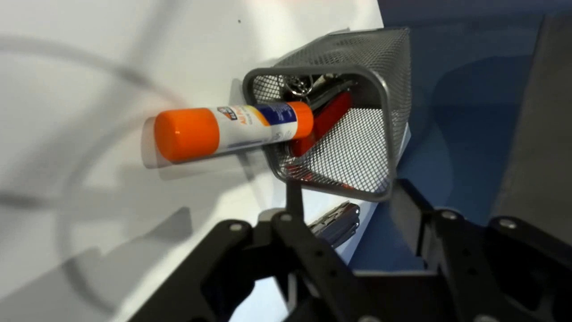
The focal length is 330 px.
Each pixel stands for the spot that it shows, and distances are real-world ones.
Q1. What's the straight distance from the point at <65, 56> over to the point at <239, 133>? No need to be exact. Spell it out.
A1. Three inches

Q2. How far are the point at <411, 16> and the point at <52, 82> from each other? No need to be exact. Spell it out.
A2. Twenty-eight inches

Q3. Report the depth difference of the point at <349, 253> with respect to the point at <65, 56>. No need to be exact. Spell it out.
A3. Eleven inches

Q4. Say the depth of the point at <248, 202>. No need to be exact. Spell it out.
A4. Ten inches

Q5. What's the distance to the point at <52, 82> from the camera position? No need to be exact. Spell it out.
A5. Six inches

